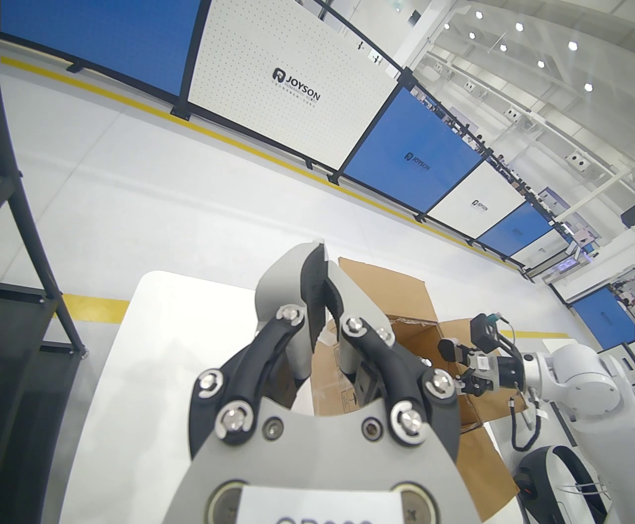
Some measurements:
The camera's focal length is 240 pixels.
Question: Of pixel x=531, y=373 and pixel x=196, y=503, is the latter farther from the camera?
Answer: no

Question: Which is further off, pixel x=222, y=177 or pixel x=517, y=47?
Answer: pixel x=517, y=47

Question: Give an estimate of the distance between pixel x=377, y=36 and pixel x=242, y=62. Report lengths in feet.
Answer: 8.9 ft

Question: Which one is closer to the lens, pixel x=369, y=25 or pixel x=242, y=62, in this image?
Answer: pixel x=242, y=62

